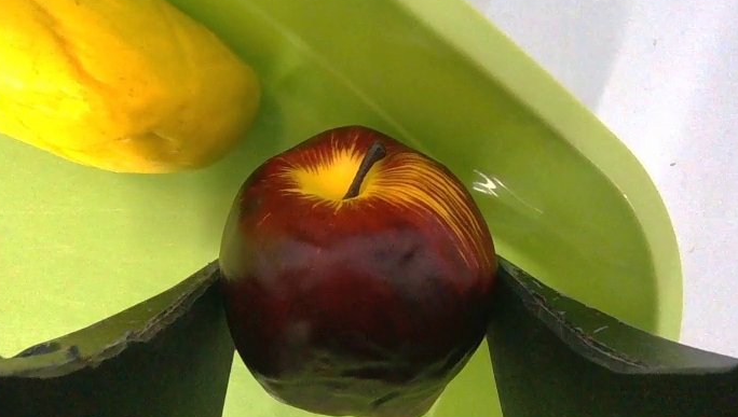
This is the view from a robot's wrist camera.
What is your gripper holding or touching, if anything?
A dark red apple
The spot seen at column 64, row 57 or pixel column 492, row 411: which one is farther away from the camera?
Pixel column 492, row 411.
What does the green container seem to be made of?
It seems to be made of smooth plastic.
Estimate depth: the dark red toy apple seen at column 360, row 240.
Around 3.8 inches.
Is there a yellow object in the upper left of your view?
Yes, a yellow object is partly visible in the upper left.
